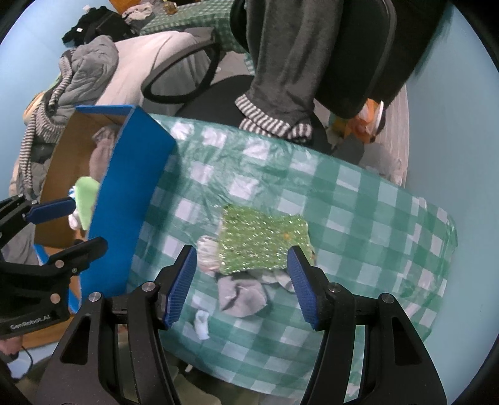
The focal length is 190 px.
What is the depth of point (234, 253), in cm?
20.3
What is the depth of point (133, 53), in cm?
79.2
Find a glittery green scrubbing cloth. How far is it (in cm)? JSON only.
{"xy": [253, 239], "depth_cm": 21.0}
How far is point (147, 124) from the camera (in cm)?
22.4
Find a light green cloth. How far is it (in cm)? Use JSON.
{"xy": [85, 186], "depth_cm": 22.6}
